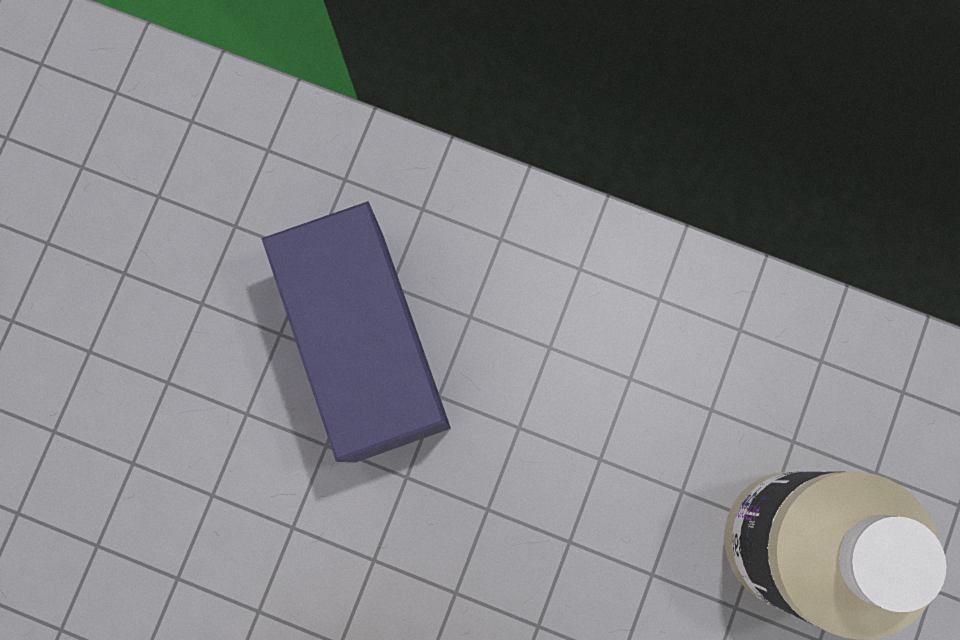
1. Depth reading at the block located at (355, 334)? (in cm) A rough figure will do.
41
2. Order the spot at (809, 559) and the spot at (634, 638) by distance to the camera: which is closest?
spot at (809, 559)
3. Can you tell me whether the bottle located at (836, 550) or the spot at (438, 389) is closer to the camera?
bottle located at (836, 550)
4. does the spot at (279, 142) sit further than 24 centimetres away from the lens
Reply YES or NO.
YES.
